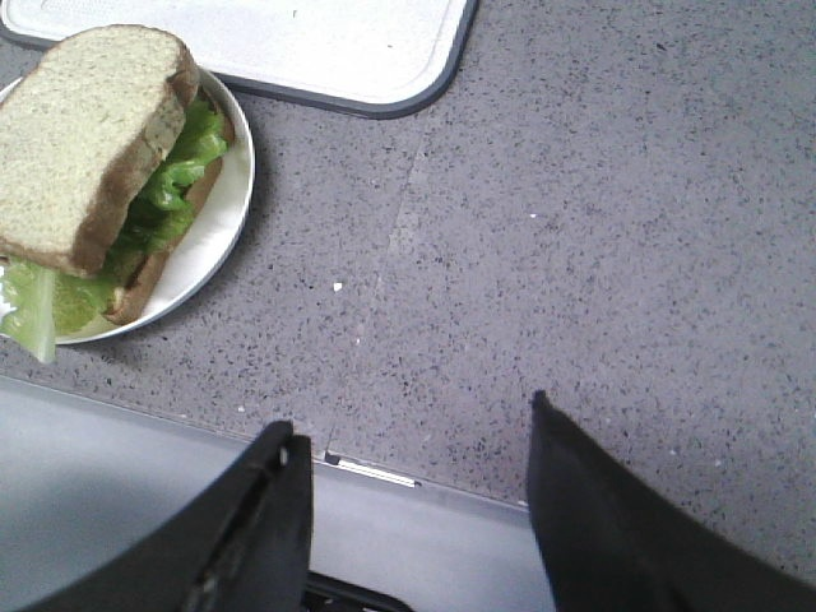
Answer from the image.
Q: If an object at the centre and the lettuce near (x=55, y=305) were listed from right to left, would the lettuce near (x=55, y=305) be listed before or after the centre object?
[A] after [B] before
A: A
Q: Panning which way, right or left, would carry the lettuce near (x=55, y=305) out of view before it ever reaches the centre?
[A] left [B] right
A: B
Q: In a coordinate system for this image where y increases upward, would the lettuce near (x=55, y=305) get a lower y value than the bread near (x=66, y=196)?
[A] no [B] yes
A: B
